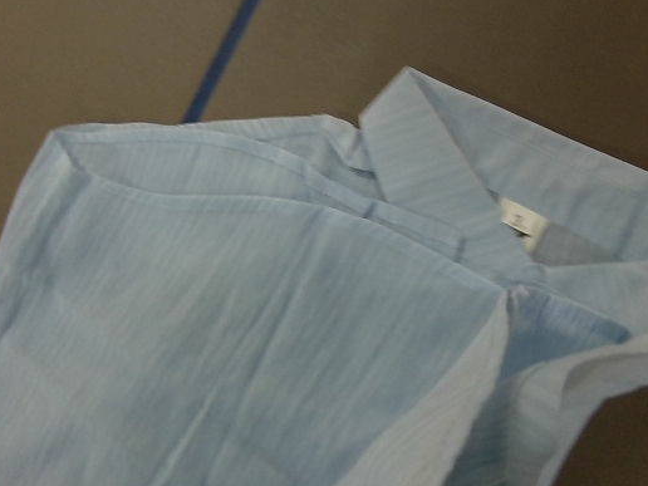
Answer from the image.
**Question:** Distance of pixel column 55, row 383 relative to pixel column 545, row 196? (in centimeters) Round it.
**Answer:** 31 centimeters

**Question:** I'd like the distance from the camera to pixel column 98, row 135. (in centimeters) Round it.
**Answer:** 36 centimeters

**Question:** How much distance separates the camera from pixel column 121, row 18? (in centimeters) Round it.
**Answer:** 36 centimeters

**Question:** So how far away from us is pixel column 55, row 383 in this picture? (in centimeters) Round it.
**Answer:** 37 centimeters

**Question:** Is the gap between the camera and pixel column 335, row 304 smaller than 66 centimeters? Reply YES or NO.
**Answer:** YES

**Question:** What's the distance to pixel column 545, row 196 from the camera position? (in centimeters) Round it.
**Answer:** 30 centimeters

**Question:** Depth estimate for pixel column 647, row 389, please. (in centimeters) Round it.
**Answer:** 29 centimeters

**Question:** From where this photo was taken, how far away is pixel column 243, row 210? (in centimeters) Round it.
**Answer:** 34 centimeters

